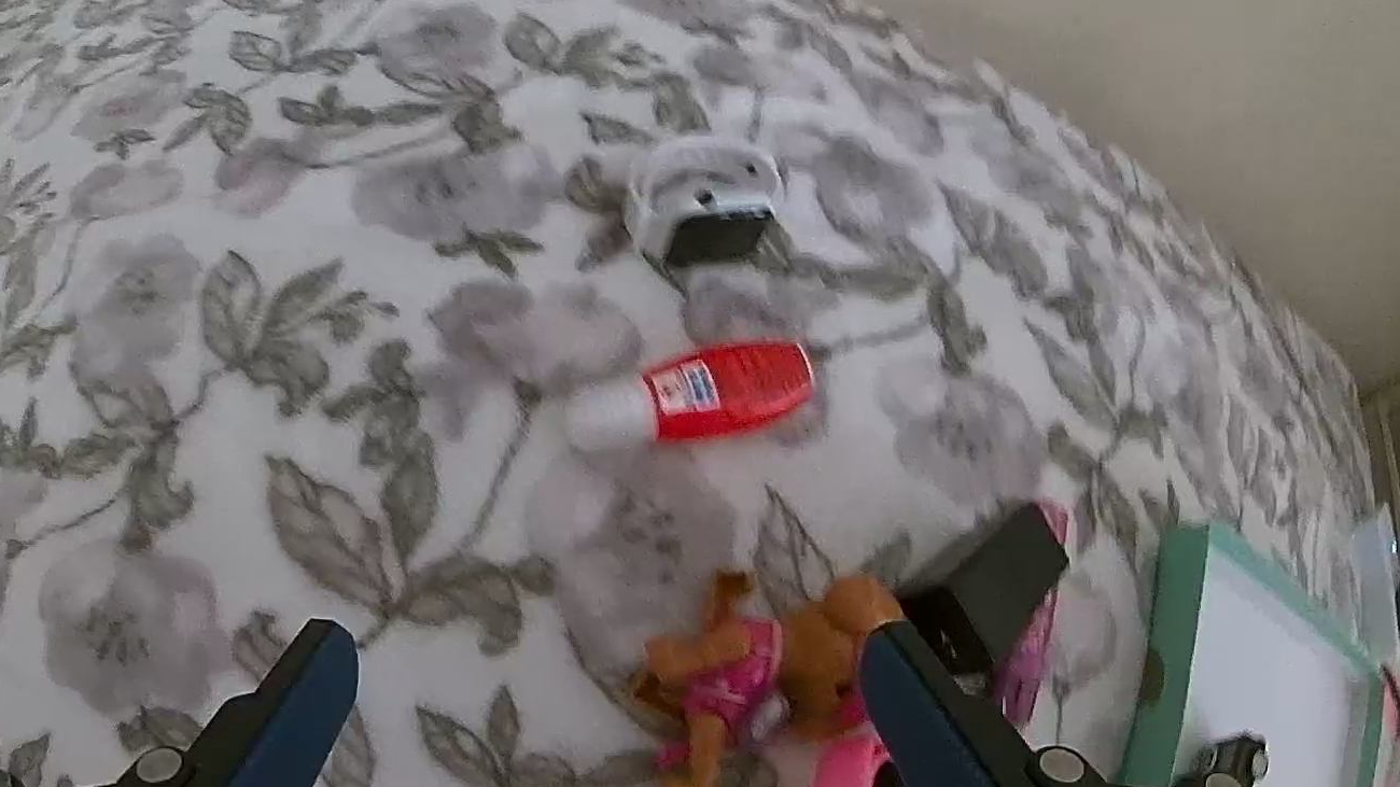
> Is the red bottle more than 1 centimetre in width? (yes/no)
Yes.
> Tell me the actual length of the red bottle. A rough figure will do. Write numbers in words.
Eight centimetres.
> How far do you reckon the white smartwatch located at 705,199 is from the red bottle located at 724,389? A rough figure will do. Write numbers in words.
Seven centimetres.
